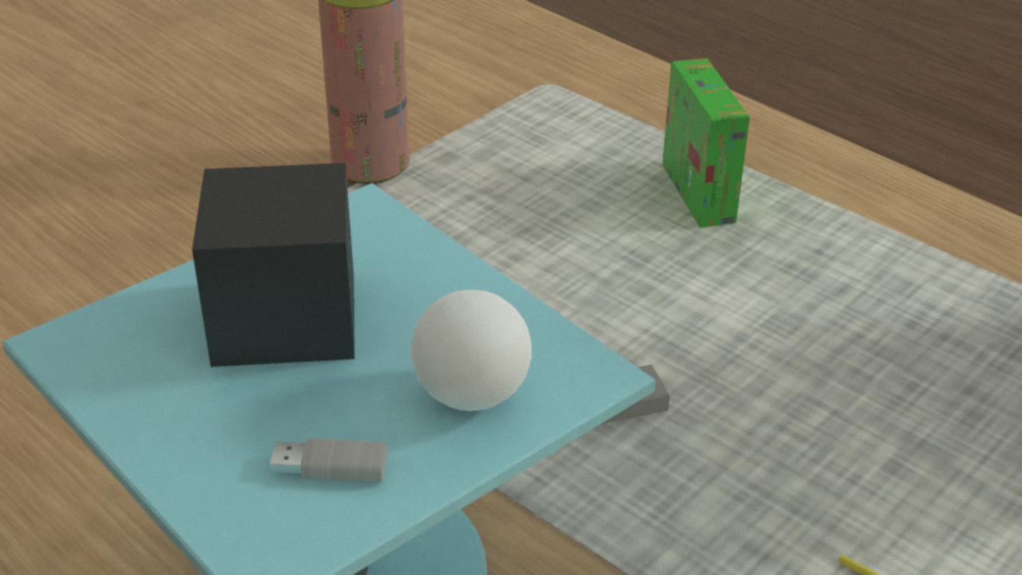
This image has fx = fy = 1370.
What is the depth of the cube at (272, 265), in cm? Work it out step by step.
Actual size ≈ 8.2 cm
Opposite edges: (267, 166), (278, 363)
Size in the image = sqrt((278 - 267)^2 + (363 - 166)^2) = 197 px
Distance = focal length * actual size / size in the image = 1370 * 8.2 / 197 = 57.0 cm
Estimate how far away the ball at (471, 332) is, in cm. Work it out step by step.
Actual size ≈ 4.5 cm
Opposite edges: (471, 290), (471, 410)
Size in the image = 410 - 290 = 120 px
Distance = focal length * actual size / size in the image = 1370 * 4.5 / 120 = 51.4 cm
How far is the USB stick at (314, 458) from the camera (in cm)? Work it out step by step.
Actual size ≈ 4.3 cm
Opposite edges: (272, 456), (386, 462)
Size in the image = sqrt((386 - 272)^2 + (462 - 456)^2) = 114 px
Distance = focal length * actual size / size in the image = 1370 * 4.3 / 114 = 51.7 cm
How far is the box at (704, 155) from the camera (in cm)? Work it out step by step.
Actual size ≈ 10.3 cm
Opposite edges: (698, 224), (712, 65)
Size in the image = sqrt((712 - 698)^2 + (224 - 65)^2) = 160 px
Distance = focal length * actual size / size in the image = 1370 * 10.3 / 160 = 88.2 cm
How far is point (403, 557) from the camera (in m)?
0.65
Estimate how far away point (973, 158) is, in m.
2.34
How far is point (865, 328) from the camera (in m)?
0.80
